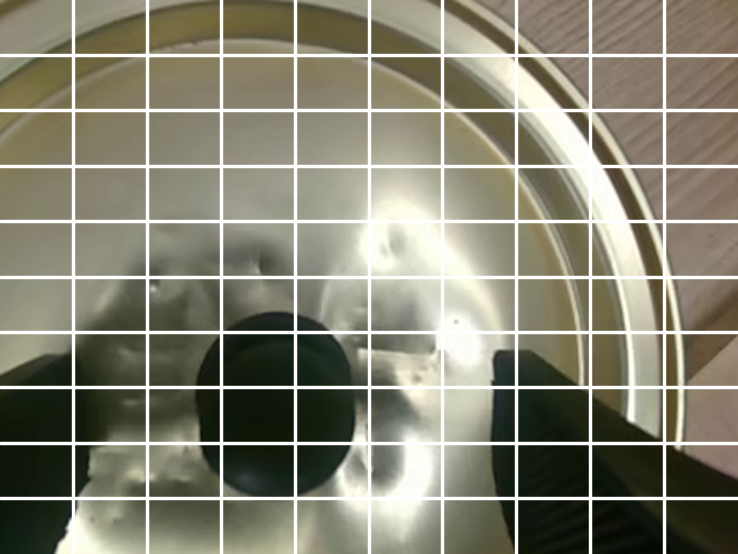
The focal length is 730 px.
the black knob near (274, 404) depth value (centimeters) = 12
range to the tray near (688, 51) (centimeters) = 26
